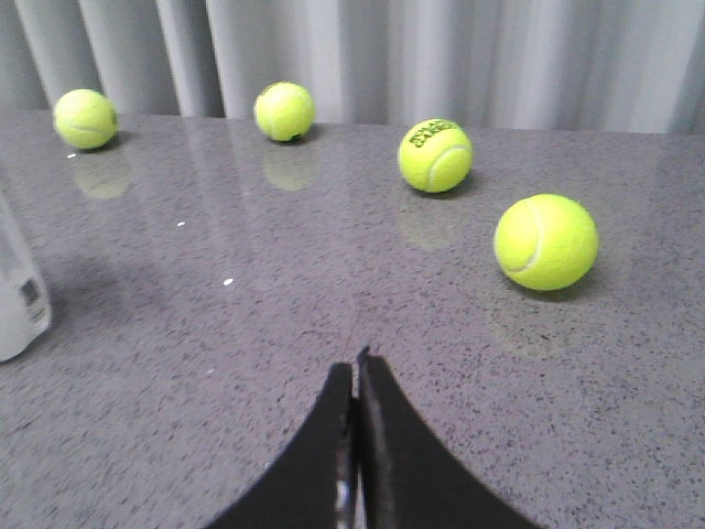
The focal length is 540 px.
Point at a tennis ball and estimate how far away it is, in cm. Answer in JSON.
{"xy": [84, 115], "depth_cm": 60.0}
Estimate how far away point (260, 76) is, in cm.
69.0
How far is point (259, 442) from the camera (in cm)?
28.3
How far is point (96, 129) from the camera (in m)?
0.613
